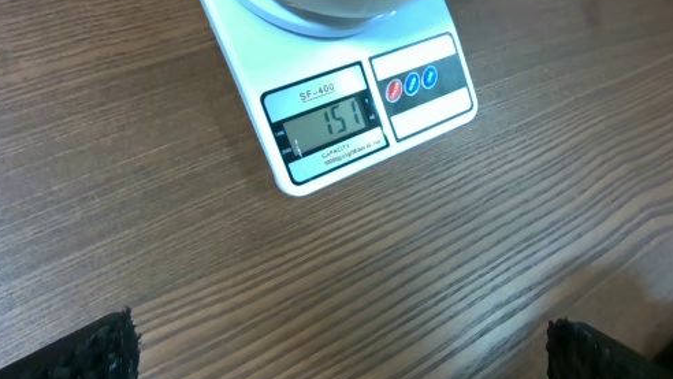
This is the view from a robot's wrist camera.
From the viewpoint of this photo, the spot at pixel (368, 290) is 0.281 m away.
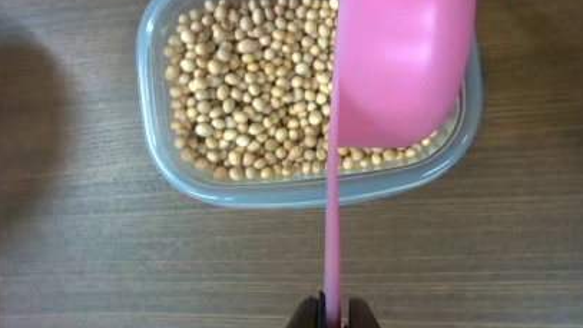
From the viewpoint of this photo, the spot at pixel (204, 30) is 0.241 m away.
